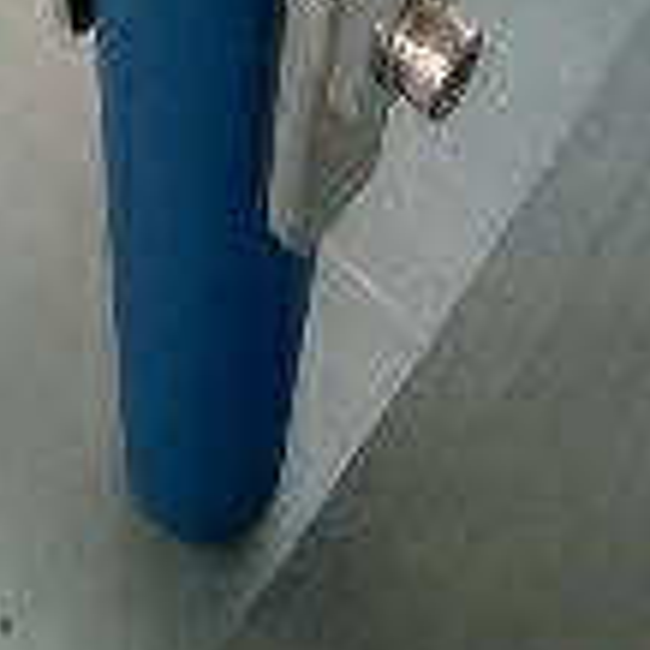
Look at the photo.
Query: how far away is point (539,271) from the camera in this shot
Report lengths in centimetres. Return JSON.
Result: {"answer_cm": 23.9}
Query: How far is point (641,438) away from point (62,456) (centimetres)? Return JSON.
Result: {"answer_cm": 13.2}
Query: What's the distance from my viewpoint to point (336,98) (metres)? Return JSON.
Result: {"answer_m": 0.120}
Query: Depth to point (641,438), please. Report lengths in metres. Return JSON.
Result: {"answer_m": 0.177}
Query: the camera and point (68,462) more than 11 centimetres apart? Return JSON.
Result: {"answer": true}
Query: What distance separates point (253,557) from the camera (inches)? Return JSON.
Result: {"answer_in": 8.8}
